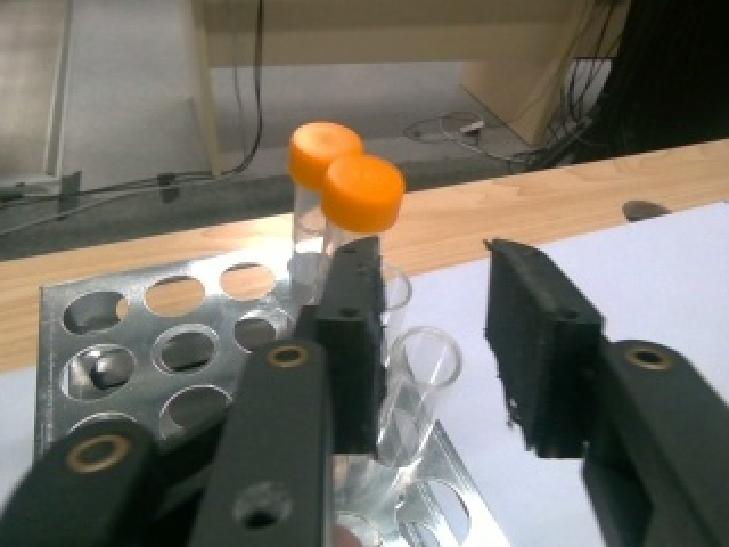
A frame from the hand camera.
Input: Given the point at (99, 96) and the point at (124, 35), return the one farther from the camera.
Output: point at (124, 35)
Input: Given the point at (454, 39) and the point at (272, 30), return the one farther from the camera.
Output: point at (454, 39)
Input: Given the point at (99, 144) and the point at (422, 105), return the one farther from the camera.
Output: point at (422, 105)
